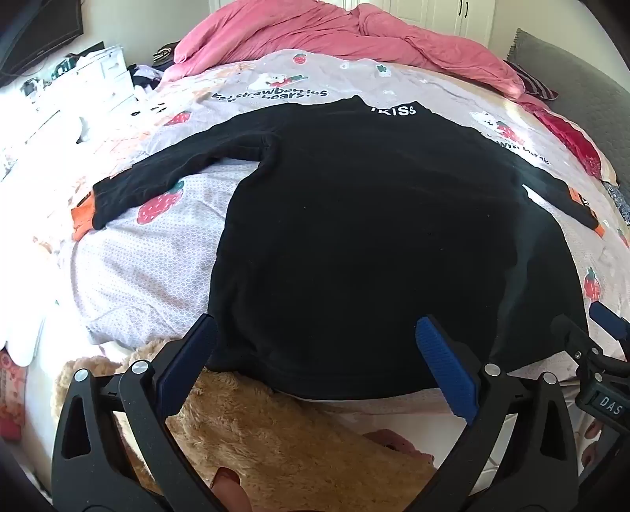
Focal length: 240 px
The point at (258, 349) is it farther from camera than the point at (291, 193)? No.
For this image, determine the depth of the point at (507, 298). (in m) About 0.175 m.
What's the distance to the point at (513, 312) from the camera position? (in m) About 0.167 m.
Depth check: is the point at (240, 384) in front of the point at (485, 160) from the camera's point of view? Yes.
